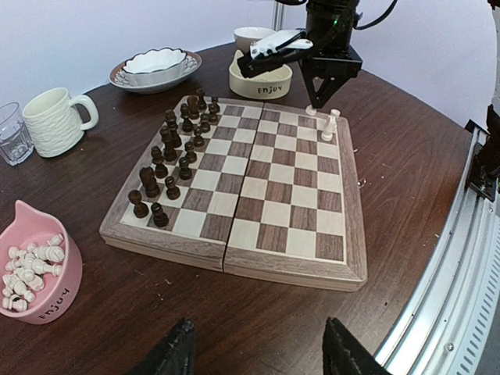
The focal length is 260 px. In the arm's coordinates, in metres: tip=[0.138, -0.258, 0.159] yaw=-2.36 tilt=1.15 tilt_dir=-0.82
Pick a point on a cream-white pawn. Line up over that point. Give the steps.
Cream-white pawn: pixel (45, 253)
Spot straight below the gripper: (245, 363)
Offset right in the image ~ -0.222 m
Offset up in the image ~ 0.072 m
Image right, in the arm's axes = (cos(yaw), sin(yaw)) = (cos(-2.36), sin(-2.36)) = (-0.710, -0.704)
Image up, in the arm's axes = (-sin(yaw), cos(yaw)) = (0.704, -0.710)
Move = offset right * image right + offset up * image up = -0.222 * (-0.710, -0.704) + 0.072 * (0.704, -0.710) = (0.208, 0.105) m
Target = tip + move = (0.138, -0.258) + (0.208, 0.105) = (0.346, -0.153) m
Distance to move = sqrt(0.208**2 + 0.105**2) = 0.233 m
Lined up to begin with (within 0.02 m)? 0.233 >= 0.02, so no
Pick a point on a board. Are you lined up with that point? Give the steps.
Board: pixel (268, 208)
Spot straight below the gripper: (245, 363)
Offset right in the image ~ 0.017 m
Offset up in the image ~ 0.156 m
Image right, in the arm's axes = (cos(yaw), sin(yaw)) = (cos(-2.36), sin(-2.36)) = (-0.710, -0.704)
Image up, in the arm's axes = (-sin(yaw), cos(yaw)) = (0.704, -0.710)
Move = offset right * image right + offset up * image up = 0.017 * (-0.710, -0.704) + 0.156 * (0.704, -0.710) = (0.098, -0.123) m
Target = tip + move = (0.138, -0.258) + (0.098, -0.123) = (0.236, -0.381) m
Distance to move = sqrt(0.098**2 + (-0.123)**2) = 0.157 m
Lined up (within 0.02 m)? 0.157 >= 0.02, so no
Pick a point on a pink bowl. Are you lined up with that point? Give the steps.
Pink bowl: pixel (33, 226)
Spot straight below the gripper: (245, 363)
Offset right in the image ~ -0.265 m
Offset up in the image ~ 0.105 m
Image right, in the arm's axes = (cos(yaw), sin(yaw)) = (cos(-2.36), sin(-2.36)) = (-0.710, -0.704)
Image up, in the arm's axes = (-sin(yaw), cos(yaw)) = (0.704, -0.710)
Move = offset right * image right + offset up * image up = -0.265 * (-0.710, -0.704) + 0.105 * (0.704, -0.710) = (0.262, 0.112) m
Target = tip + move = (0.138, -0.258) + (0.262, 0.112) = (0.400, -0.146) m
Distance to move = sqrt(0.262**2 + 0.112**2) = 0.285 m
Lined up (within 0.02 m)? 0.285 >= 0.02, so no
